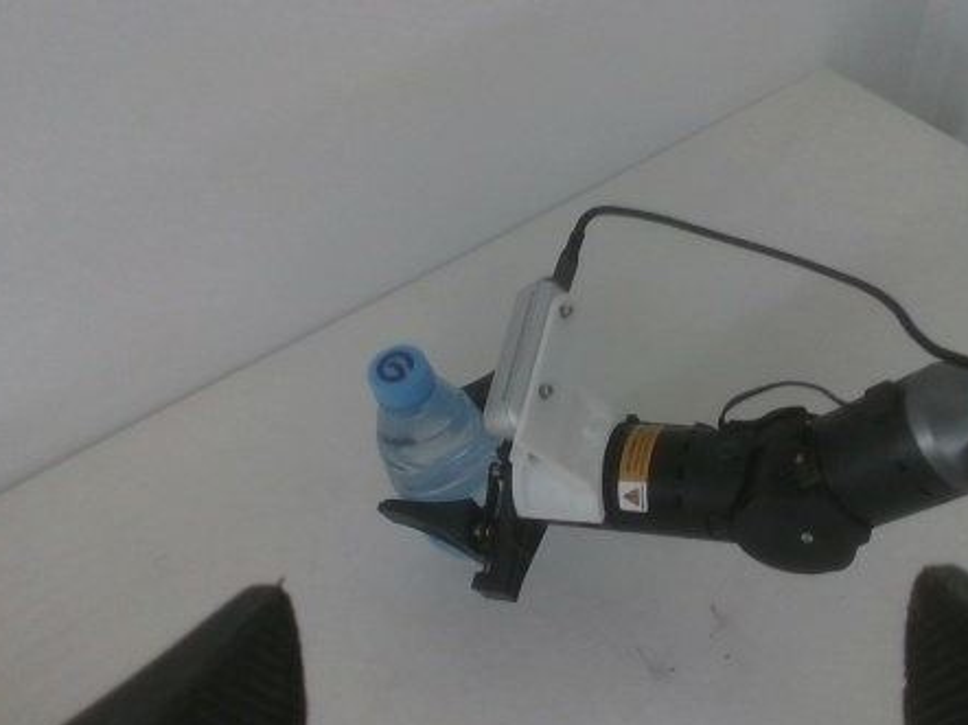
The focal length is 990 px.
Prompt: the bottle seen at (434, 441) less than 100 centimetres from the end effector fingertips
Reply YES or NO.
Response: YES

